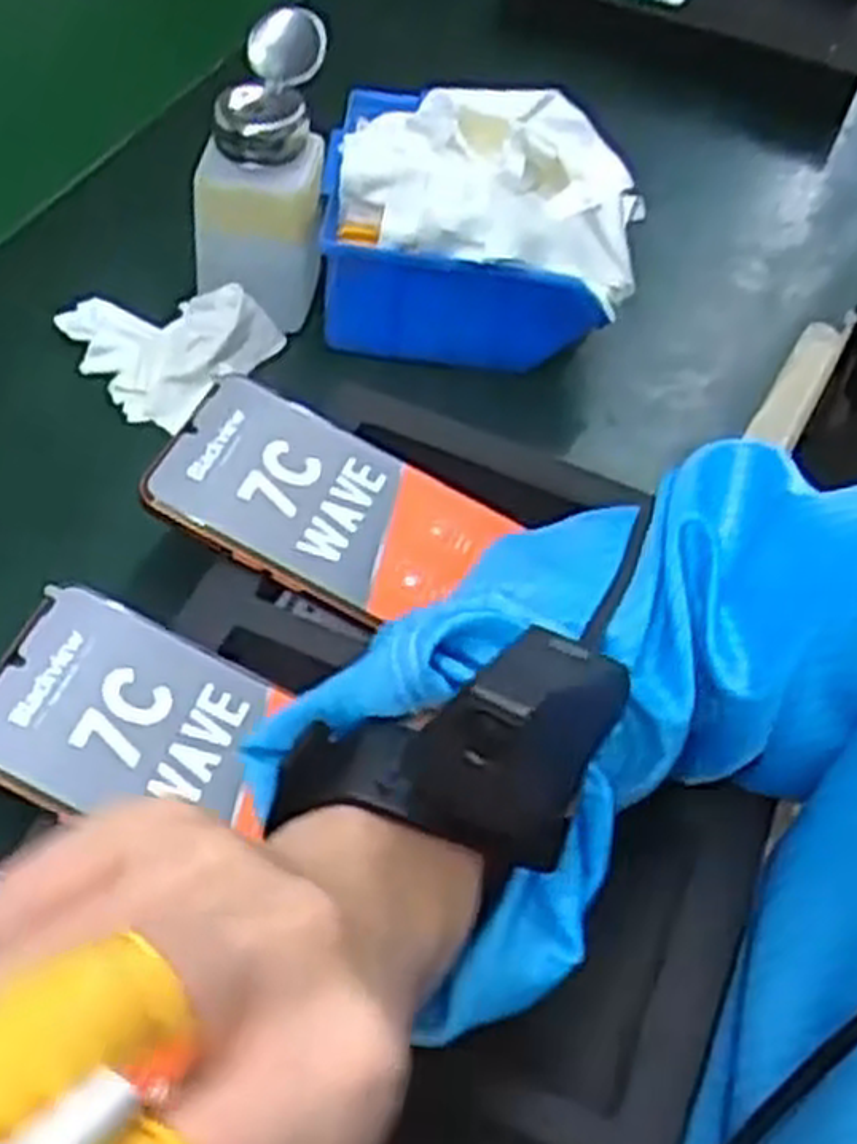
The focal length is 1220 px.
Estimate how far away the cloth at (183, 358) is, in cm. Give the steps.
Endpoints: (112, 403), (249, 295)
Physical size ≈ 8.2 cm
Size in pixels = sqrt((249 - 112)^2 + (403 - 295)^2) = 174 px
Distance from the camera = focal length * physical size / size in pixels = 1220 * 8.2 / 174 = 57.5 cm
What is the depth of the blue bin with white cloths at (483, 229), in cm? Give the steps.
Endpoints: (331, 219), (640, 219)
Physical size ≈ 14.6 cm
Size in pixels = 640 - 331 = 309 px
Distance from the camera = focal length * physical size / size in pixels = 1220 * 14.6 / 309 = 57.6 cm
